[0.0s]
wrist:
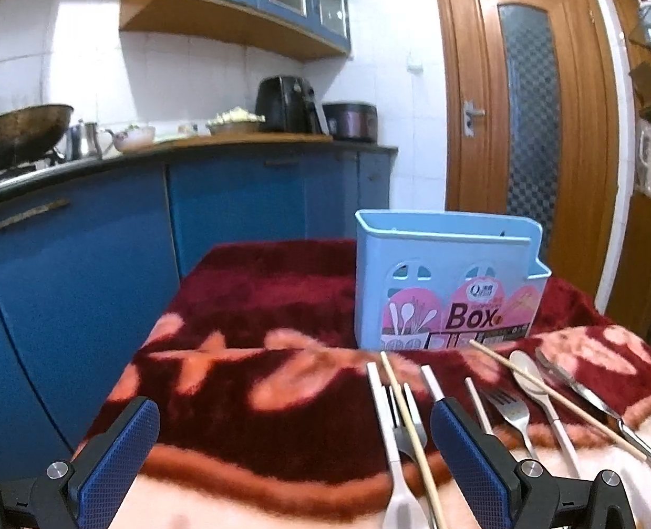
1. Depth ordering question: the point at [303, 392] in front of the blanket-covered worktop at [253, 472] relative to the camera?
nope
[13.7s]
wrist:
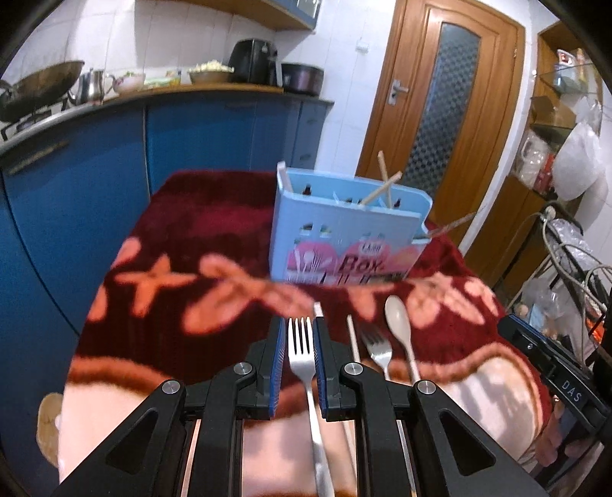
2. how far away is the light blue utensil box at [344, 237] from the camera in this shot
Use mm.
226 mm
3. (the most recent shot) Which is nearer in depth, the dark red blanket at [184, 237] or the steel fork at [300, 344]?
the steel fork
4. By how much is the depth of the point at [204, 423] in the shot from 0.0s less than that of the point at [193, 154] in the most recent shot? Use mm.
428 mm
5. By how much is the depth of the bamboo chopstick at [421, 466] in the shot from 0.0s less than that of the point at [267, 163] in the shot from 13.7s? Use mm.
874 mm
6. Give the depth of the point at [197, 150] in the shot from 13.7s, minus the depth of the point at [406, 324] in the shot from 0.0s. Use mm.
353 mm
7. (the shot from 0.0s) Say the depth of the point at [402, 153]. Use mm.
1540 mm
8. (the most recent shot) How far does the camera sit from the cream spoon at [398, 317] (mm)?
232 mm
